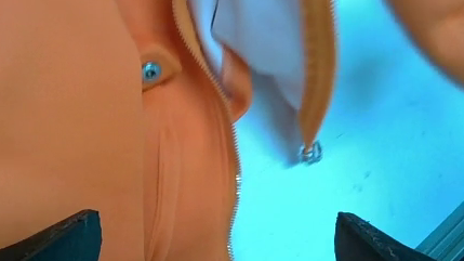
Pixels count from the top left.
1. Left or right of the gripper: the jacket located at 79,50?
Left.
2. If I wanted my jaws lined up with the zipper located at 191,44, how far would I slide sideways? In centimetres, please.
Left: 2.0 centimetres.
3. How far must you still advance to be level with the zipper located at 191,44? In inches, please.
Around 5.9 inches.
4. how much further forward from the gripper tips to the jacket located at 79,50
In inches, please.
Around 4.3 inches.
